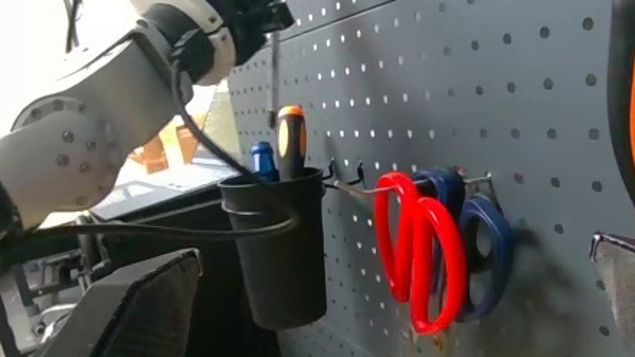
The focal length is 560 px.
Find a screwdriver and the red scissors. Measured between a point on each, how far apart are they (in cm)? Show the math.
Screwdriver: at (293, 138), depth: about 47.3 cm
Red scissors: at (425, 219), depth: about 32.7 cm
Gap across the image: about 11.3 cm
Depth gap = 47.3 - 32.7 = 14.6 cm
Straight-line distance = sqrt(gap across the image^2 + depth gap^2) = sqrt(11.3^2 + 14.6^2) = 18.5 cm
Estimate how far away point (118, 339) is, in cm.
7.1
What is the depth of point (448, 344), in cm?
39.9
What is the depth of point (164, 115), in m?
0.31
